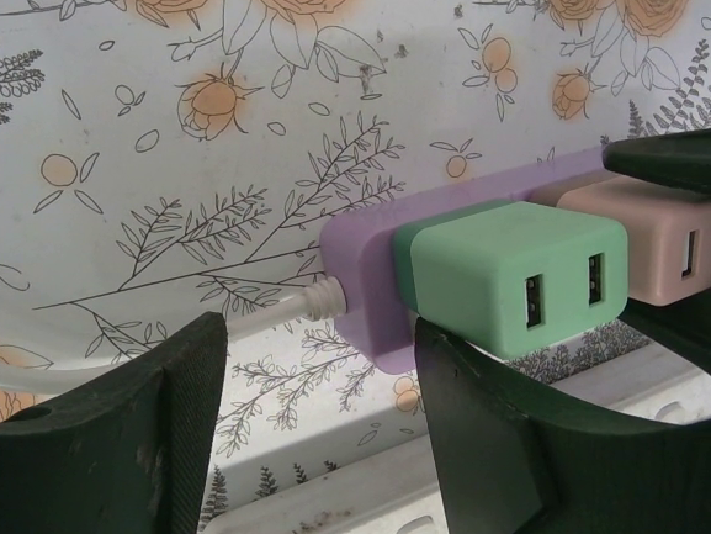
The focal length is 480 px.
Relative to the teal plug, does the gripper go away from or toward it when sliding slightly left in the camera's view? Answer: away from
Someone facing the camera is told to glance toward the teal plug. With 12 o'clock straight ahead, should they glance nearer 3 o'clock or 9 o'clock? Answer: 9 o'clock
